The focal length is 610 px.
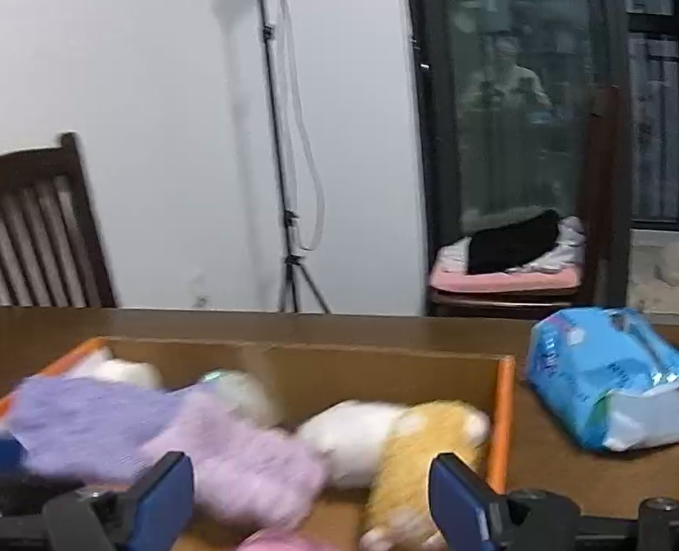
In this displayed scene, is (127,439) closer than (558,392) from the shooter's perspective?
Yes

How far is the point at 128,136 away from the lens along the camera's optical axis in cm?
141.0

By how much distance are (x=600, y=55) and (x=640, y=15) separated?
1.502 meters

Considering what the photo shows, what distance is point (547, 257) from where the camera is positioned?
1.507 m

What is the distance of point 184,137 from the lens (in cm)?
165.5

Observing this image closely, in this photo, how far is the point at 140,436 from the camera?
351mm

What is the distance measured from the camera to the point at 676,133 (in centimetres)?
301.4

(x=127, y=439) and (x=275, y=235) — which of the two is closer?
(x=127, y=439)

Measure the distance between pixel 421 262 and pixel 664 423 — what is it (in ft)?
5.157

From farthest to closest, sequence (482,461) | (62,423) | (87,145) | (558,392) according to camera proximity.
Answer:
(87,145) > (558,392) > (62,423) > (482,461)

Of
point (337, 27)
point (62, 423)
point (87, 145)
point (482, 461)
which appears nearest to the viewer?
point (482, 461)

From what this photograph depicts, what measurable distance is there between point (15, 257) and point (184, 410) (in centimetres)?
82.9

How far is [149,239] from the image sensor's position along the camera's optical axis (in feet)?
4.944

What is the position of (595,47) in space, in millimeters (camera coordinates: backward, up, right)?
(-1678, 715, 794)

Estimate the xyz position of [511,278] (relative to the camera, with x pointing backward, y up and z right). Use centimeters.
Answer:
(-148.9, -0.3, 43.2)

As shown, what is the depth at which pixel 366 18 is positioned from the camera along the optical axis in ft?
5.611

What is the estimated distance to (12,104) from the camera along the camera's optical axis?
3.403ft

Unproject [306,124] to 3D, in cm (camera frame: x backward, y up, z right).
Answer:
(-182.4, 46.2, -9.8)

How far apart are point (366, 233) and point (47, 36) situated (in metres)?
1.125

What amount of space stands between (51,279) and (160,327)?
55.2 centimetres

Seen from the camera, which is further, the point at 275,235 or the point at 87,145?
the point at 275,235

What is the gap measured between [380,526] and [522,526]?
0.220m

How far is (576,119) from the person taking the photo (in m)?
1.803
